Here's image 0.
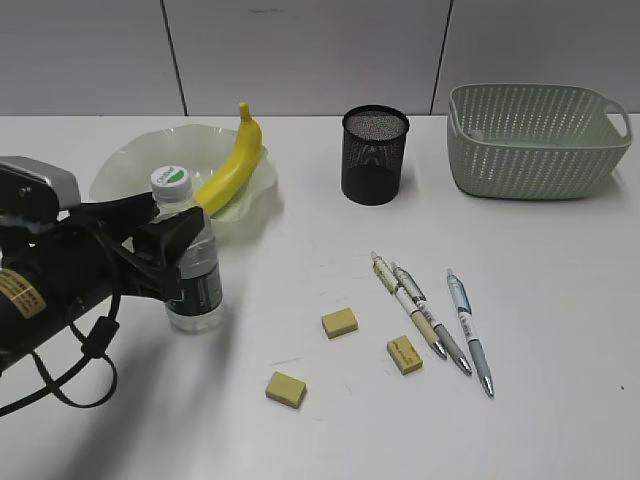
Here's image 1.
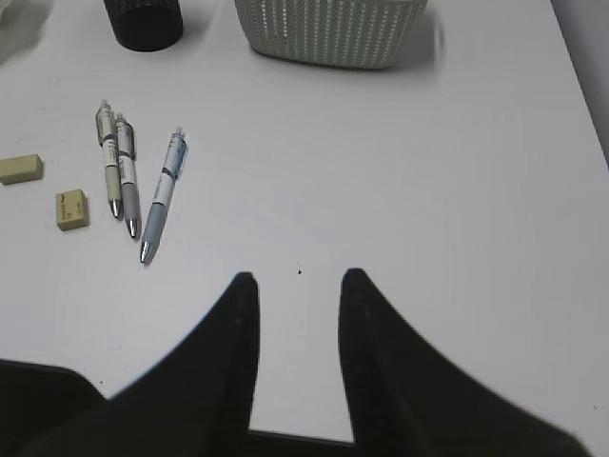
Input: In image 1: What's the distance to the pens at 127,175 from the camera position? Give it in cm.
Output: Looks like 39.6 cm.
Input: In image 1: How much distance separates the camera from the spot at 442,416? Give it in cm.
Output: That's 6.3 cm.
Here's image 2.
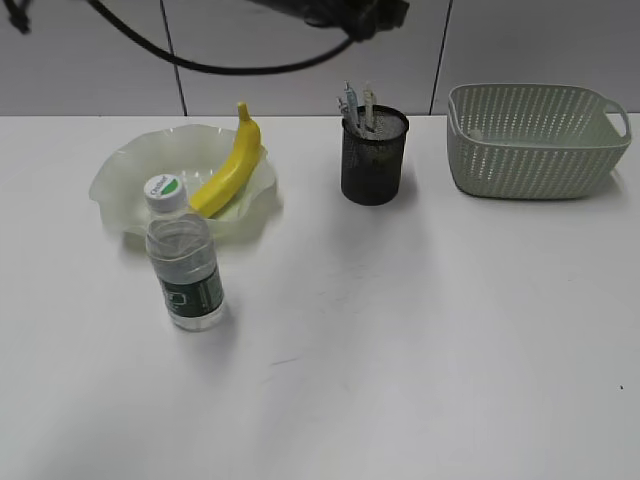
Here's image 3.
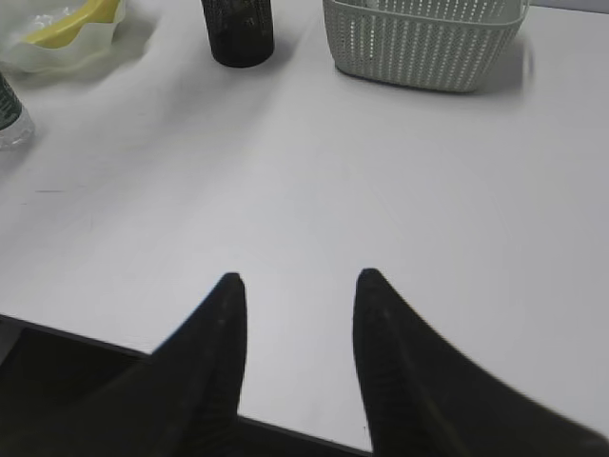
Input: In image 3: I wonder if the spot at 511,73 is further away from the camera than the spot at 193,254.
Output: Yes
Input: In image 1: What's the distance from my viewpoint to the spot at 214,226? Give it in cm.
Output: Depth: 38.0 cm.
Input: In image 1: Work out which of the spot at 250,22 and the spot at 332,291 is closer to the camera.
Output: The spot at 332,291 is closer to the camera.
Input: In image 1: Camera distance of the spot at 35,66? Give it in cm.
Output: Close to 48.2 cm.
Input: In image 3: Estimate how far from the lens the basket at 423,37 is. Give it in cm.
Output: I'd estimate 44.6 cm.
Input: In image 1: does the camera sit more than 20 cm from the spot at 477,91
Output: Yes
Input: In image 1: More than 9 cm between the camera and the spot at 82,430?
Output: No
